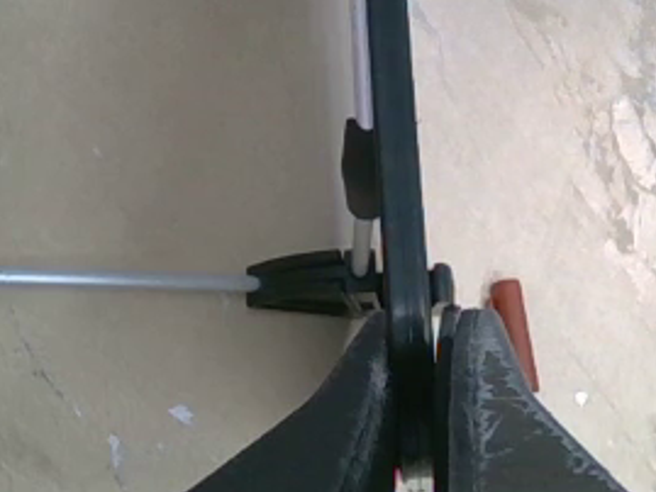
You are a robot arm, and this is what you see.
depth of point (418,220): 13.5 cm
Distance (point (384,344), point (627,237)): 33.9 cm
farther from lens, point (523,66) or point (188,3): Point (523,66)
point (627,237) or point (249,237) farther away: Point (627,237)
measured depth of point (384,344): 12.9 cm
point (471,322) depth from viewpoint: 13.5 cm
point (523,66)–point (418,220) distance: 32.3 cm
